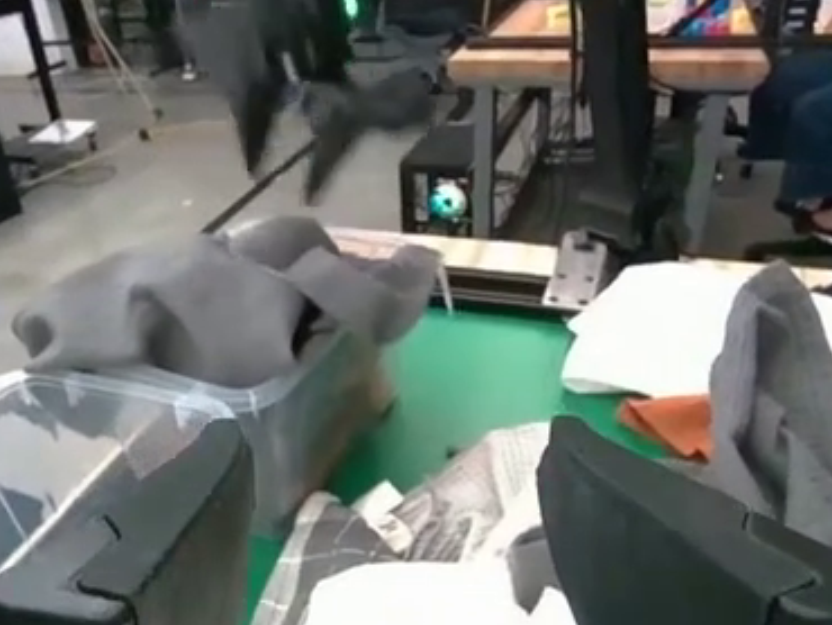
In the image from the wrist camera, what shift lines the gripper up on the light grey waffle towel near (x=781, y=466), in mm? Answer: 231 mm right, 143 mm down
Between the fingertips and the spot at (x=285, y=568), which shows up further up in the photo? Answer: the fingertips
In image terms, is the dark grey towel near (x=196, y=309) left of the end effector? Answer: yes
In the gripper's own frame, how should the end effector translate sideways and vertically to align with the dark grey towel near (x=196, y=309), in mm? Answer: 102 mm left, 105 mm down
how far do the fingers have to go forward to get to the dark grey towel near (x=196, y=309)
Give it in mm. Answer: about 388 mm
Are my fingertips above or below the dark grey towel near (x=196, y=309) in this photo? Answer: below
